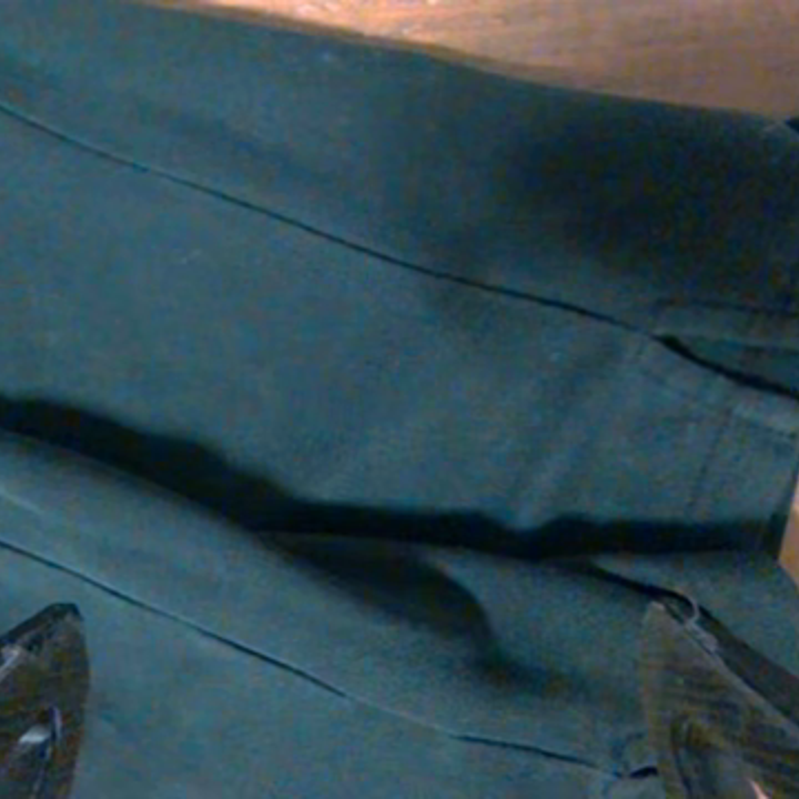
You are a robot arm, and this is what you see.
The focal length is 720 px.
the black garment at [416, 307] lateral offset from the jaws (cm; use signs: + is right) = 1.5
fingertip approach distance the black garment at [416, 307] (cm) = 11.5
Wrist camera up/down from the gripper axis toward the black garment at [416, 307] = up
